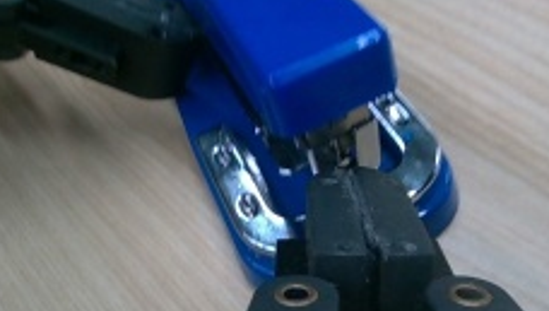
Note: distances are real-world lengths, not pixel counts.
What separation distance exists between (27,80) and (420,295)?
177mm

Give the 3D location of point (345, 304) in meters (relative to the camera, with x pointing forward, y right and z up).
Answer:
(0.075, 0.010, -0.022)

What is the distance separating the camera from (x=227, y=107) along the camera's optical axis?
0.143 meters

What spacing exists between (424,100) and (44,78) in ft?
0.451

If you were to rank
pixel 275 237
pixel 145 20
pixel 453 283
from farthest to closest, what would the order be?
pixel 145 20
pixel 275 237
pixel 453 283

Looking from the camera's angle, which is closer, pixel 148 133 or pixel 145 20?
pixel 145 20

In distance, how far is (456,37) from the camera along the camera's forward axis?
0.169 metres

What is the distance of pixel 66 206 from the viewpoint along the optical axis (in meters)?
0.159

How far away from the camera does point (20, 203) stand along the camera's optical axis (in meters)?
0.163

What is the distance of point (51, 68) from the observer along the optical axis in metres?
0.203

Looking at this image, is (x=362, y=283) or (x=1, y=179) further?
(x=1, y=179)

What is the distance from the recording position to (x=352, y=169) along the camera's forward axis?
9.6cm

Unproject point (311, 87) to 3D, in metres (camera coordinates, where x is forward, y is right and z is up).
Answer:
(0.090, 0.007, 0.011)

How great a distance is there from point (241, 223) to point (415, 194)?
4.1 centimetres

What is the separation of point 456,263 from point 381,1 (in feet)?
0.343

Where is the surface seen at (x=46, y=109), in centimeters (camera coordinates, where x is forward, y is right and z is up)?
(18.9, -7.9, 1.6)

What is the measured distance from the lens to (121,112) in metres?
0.180

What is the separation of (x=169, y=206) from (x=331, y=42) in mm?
80

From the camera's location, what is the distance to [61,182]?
0.166 metres

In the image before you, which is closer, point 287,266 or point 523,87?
point 287,266

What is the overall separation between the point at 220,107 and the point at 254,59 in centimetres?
5.4

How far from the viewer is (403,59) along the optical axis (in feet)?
0.550

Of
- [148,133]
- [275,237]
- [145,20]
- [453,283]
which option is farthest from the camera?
[148,133]
